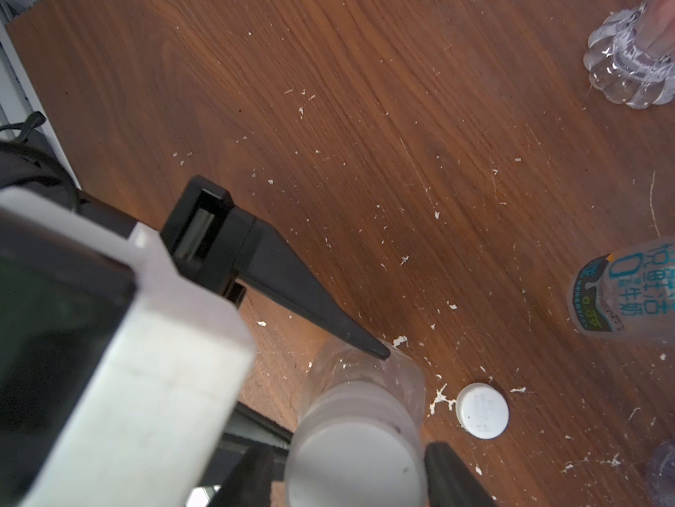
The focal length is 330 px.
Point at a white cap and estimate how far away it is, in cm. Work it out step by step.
Pixel: (481, 406)
Edge pixels: (456, 411), (508, 411)
Size in pixels = 508 - 456 = 52 px
True size: about 4.3 cm
Distance = focal length * true size / size in pixels = 330 * 4.3 / 52 = 27.3 cm
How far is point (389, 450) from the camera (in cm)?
9.5
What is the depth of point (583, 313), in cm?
27.4
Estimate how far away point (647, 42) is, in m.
0.281
